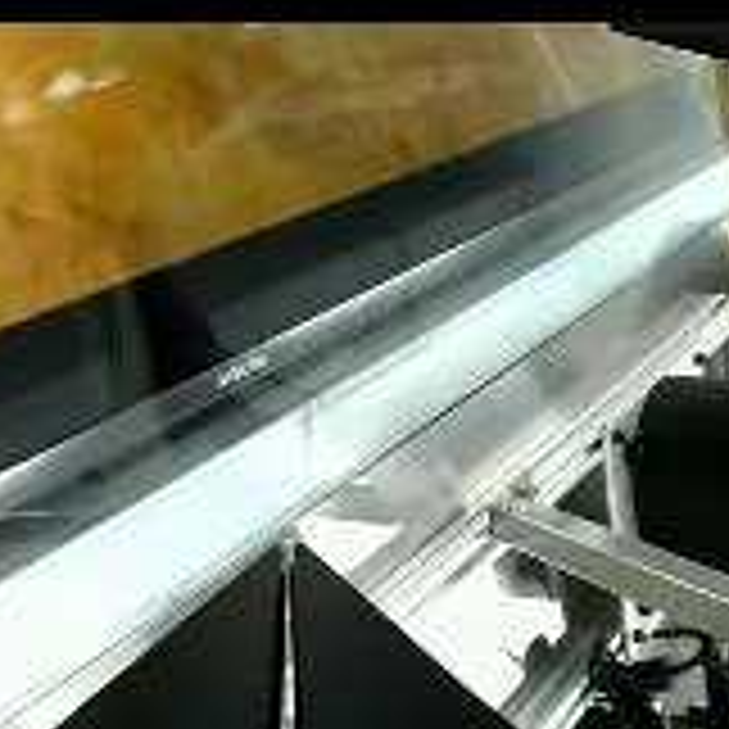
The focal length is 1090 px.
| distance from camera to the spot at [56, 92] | 35 centimeters |
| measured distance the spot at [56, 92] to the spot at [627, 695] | 46 centimeters |
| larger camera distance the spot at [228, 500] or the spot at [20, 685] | The spot at [228, 500] |
